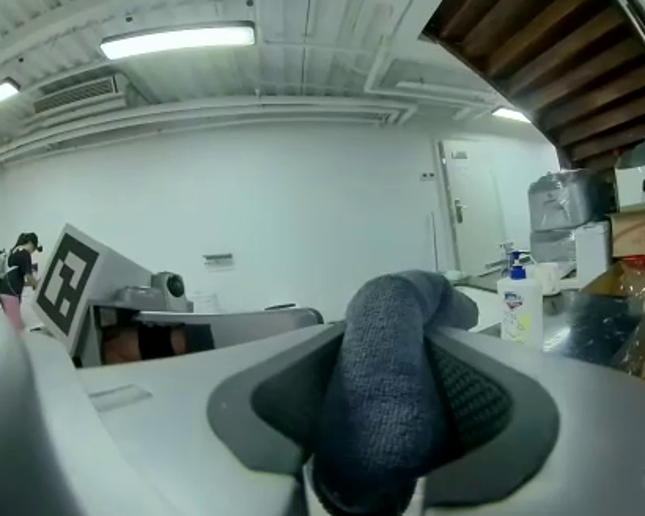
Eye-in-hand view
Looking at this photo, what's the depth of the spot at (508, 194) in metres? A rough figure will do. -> 2.9 metres
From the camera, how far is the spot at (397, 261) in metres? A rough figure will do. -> 2.8 metres
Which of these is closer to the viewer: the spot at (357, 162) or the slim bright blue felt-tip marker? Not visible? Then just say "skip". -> skip
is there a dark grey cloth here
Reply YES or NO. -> YES
